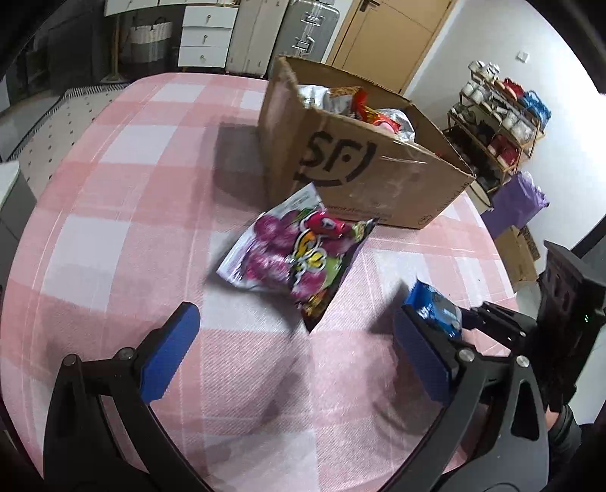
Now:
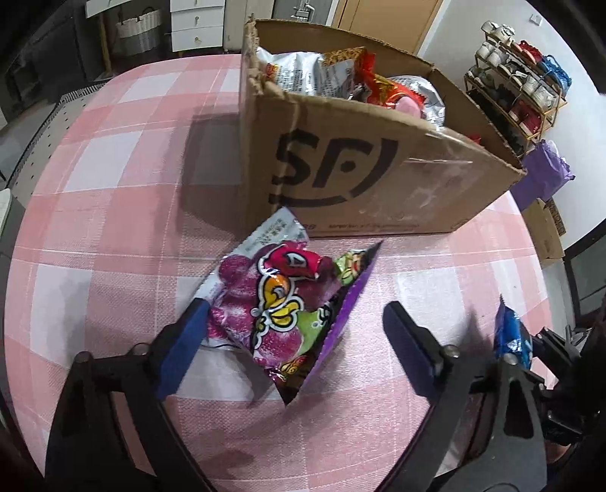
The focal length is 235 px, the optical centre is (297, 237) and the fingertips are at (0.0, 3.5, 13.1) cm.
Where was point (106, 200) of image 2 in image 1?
[146, 172]
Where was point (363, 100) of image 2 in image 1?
[356, 123]
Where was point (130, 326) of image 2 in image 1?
[164, 269]
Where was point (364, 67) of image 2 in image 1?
[358, 101]
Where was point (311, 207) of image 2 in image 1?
[319, 186]
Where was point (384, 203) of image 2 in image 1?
[367, 190]
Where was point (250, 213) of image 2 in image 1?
[273, 191]
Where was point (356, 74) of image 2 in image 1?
[352, 105]
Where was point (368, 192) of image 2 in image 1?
[356, 179]
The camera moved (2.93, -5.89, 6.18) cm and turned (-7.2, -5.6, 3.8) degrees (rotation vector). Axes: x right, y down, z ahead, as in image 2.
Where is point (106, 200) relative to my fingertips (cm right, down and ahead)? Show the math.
In image 1: (146, 172)
Lens distortion: too large to triangulate
Estimated depth ~ 17.7 cm
Right of the camera ~ -19.4 cm
Down from the camera ~ -3.8 cm
Offset = (right, down, depth) - fingertips = (-19.4, -3.8, 17.7) - (0.0, 3.5, 13.1) = (-19.4, -7.3, 4.6) cm
Between the fingers? no
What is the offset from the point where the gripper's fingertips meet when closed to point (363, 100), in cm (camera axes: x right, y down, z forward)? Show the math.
In image 1: (356, 123)
Lens distortion: large, but it has little effect on this depth
Corrected for the turn = (356, 123) rotated by (7.2, 5.6, -3.8) degrees = (377, 75)
Shift in y = 75 - 100 = -25 px
Pixels from centre = 75 - 237 = -162 px
Depth = (focal length * move down - pixels from centre * move ahead) / shift = (235 * (-5.89) - (-162) * 6.18) / (-25) = (-1384.15 - (-1001.16)) / (-25) = -382.99 / (-25) = 15.3 cm
Right of the camera ~ 5.1 cm
Down from the camera ~ -10.6 cm
Offset = (right, down, depth) - fingertips = (5.1, -10.6, 15.3) - (0.0, 3.5, 13.1) = (5.1, -14.1, 2.2) cm
Between the fingers? no
